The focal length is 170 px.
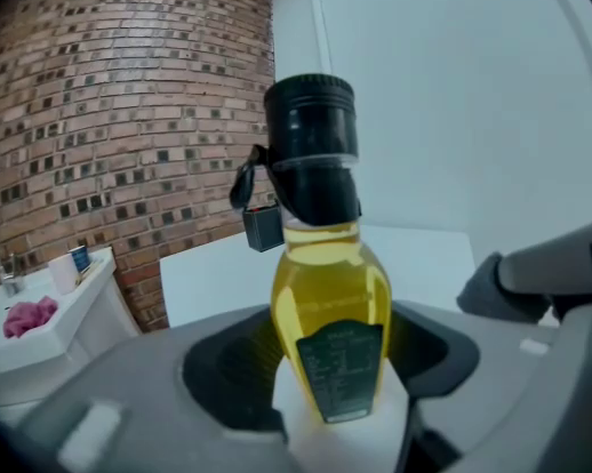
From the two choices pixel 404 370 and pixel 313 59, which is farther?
pixel 313 59

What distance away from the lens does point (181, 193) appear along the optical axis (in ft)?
2.000

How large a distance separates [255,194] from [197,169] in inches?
10.95

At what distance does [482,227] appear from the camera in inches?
11.52

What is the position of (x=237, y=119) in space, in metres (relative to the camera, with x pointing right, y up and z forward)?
(-0.283, 0.517, 0.670)

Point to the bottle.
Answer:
[329, 295]

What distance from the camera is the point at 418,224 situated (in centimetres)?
43.5

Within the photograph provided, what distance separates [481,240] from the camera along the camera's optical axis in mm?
302

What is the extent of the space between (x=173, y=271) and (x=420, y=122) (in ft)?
2.592

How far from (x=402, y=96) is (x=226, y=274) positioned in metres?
0.668

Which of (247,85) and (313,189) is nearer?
(313,189)

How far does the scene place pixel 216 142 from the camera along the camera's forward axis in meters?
0.646

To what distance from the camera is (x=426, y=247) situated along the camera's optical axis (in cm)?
32.1

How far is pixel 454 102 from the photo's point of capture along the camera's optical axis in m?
0.245

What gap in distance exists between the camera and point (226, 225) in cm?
74.7

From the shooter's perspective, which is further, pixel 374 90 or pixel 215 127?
pixel 215 127

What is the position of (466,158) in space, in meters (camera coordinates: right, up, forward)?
(0.426, 0.192, 0.277)

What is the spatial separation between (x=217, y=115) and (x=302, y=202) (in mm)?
813
